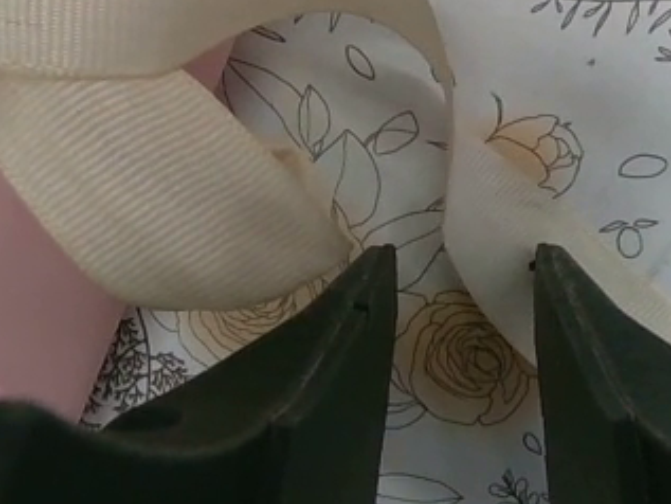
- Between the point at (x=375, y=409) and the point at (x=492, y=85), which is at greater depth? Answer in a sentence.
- The farther one is the point at (x=492, y=85).
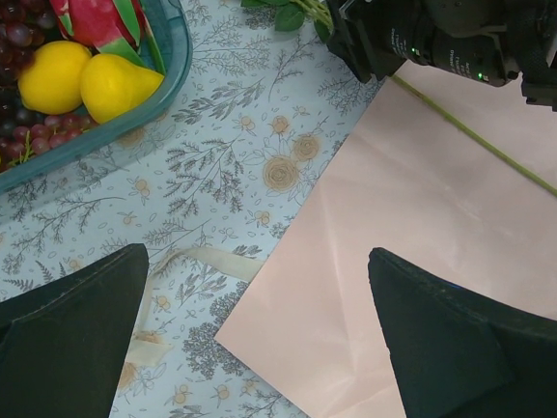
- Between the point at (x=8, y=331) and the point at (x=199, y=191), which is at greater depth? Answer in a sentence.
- The farther one is the point at (x=199, y=191).
